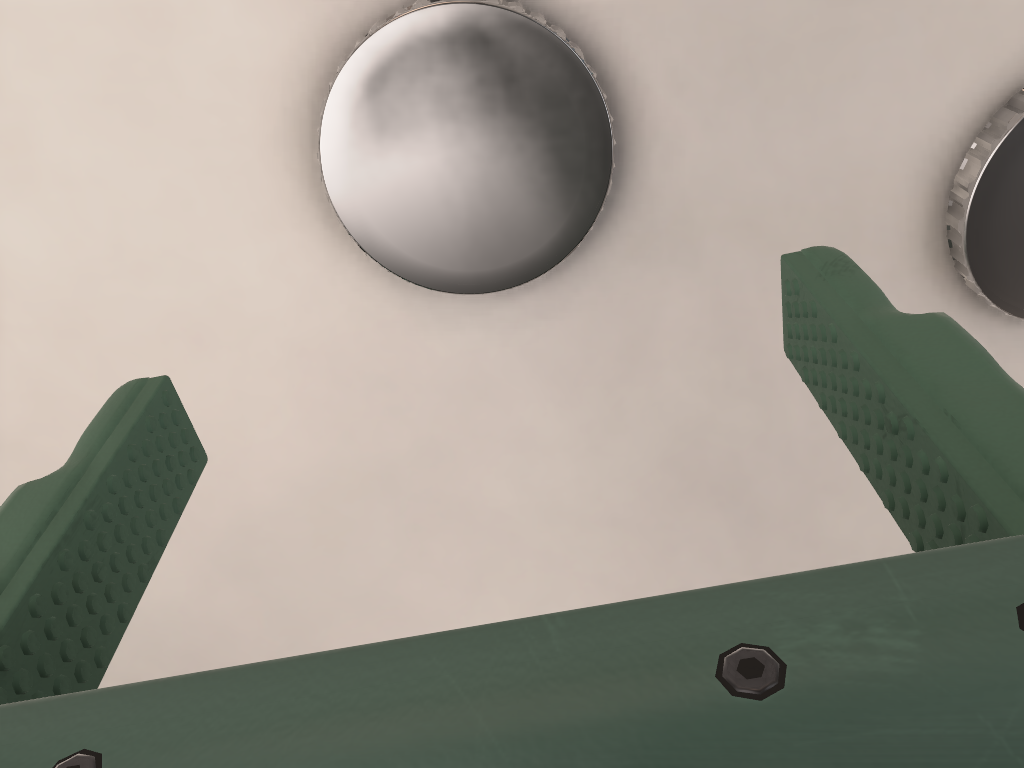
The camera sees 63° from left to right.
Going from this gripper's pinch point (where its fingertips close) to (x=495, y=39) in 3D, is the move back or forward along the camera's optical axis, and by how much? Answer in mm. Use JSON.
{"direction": "forward", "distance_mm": 88}

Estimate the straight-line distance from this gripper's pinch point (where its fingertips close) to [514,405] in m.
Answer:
0.17

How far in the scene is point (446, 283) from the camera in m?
0.28

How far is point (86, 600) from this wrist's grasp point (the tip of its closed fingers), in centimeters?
7.3

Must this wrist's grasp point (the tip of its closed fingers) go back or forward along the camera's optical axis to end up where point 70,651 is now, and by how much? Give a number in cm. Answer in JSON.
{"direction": "back", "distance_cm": 4.3}

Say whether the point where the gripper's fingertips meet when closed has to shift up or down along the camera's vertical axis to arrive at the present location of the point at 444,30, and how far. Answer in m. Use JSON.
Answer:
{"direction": "up", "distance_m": 0.098}

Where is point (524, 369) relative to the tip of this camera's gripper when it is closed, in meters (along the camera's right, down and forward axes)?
(0.011, -0.001, 0.159)

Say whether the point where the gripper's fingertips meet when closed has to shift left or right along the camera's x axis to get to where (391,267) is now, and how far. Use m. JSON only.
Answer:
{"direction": "left", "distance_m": 0.034}

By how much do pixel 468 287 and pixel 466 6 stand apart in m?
0.09

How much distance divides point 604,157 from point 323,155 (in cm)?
8.7

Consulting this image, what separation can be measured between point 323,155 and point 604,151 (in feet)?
0.29

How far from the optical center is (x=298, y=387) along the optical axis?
12.30 inches

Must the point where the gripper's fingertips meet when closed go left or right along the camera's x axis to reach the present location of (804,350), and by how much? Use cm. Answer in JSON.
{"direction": "right", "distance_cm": 5.5}

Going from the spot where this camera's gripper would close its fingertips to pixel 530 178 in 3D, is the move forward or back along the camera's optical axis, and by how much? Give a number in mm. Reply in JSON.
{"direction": "forward", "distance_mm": 109}

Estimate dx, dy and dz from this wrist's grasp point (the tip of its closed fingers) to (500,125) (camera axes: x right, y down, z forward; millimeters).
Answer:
(3, -75, 100)

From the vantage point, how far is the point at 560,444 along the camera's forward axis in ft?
1.08

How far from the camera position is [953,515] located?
9.1 centimetres

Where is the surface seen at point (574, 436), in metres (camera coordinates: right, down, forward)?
(0.025, 0.021, 0.328)

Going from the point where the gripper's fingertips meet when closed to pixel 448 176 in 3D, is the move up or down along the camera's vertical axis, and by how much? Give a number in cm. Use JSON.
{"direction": "up", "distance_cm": 6.1}

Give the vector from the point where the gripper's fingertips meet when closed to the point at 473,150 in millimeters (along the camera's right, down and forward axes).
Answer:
(-6, -68, 104)
